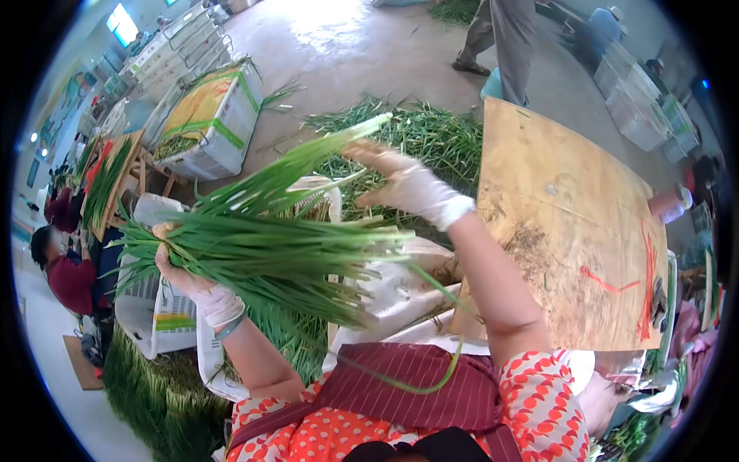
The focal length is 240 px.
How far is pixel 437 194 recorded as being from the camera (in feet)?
0.830

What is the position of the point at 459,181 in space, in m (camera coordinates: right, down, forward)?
(0.298, -0.166, 0.760)

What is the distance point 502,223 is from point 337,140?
0.364 metres

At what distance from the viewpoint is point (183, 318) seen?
2.291 feet

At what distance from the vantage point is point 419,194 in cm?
25.6

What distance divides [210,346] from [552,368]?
82.4cm

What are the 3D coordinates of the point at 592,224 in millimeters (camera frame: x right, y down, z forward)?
(538, -12, 387)

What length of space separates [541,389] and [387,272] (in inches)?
13.93

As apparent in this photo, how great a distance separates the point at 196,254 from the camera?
20.2 cm

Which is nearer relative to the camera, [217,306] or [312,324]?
[217,306]

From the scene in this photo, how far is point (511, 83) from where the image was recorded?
0.801 m

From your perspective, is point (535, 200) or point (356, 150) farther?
point (535, 200)

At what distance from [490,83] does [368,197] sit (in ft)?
4.029

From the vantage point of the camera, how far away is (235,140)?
95.5 cm

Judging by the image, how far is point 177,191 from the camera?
1.044 meters

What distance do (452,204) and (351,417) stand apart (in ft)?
0.837

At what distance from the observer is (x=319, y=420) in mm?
181

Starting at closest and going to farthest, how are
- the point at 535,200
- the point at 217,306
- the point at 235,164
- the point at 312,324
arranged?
the point at 217,306 < the point at 535,200 < the point at 312,324 < the point at 235,164

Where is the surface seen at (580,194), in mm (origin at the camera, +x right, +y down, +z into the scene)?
(514, -87, 410)

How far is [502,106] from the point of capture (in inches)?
19.78

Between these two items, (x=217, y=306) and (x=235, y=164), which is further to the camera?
(x=235, y=164)

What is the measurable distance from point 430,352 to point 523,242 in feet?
0.959

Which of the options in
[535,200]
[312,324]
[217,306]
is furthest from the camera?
[312,324]
